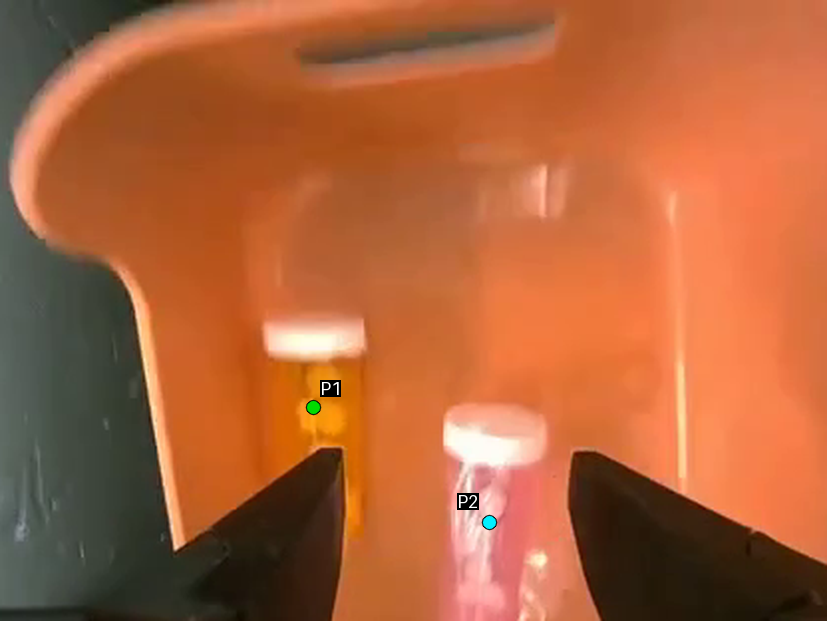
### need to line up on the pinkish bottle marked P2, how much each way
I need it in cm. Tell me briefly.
Move 1.4 centimeters right and 4.6 centimeters down to align with the pinkish bottle marked P2.

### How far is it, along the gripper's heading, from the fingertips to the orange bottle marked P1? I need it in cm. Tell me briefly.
6.9 centimeters along the approach axis.

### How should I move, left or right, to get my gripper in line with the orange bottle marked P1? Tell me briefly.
Left for the orange bottle marked P1.

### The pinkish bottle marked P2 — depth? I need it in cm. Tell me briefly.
Maybe 17.7 centimeters.

